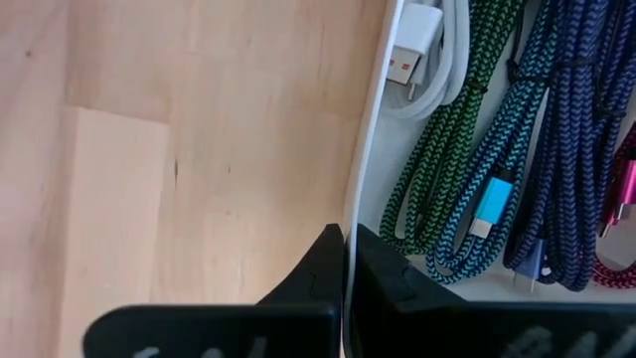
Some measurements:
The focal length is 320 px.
Q1. depth check: point [275, 264] vs the tray at [396, 149], which is farther
A1. The farther one is point [275, 264].

Q2. Point [535, 265] — depth? Round it.
A2. It's about 5 inches away.

Q3. distance camera point [281, 181]
Round it.
A3. The depth is 6 inches.

Q4. Of point [23, 188] and point [576, 213], which is a longer way from the camera?
A4. Point [23, 188] is further.

Q5. Point [327, 99] — depth? Round it.
A5. Roughly 6 inches.

Q6. Based on this photo, what's the distance between point [535, 265] and the tray at [396, 149]? Round it.
A6. About 3 inches.

Q7. Could you estimate how far point [454, 77] is from the camera? Round it.
A7. I'd say 5 inches.

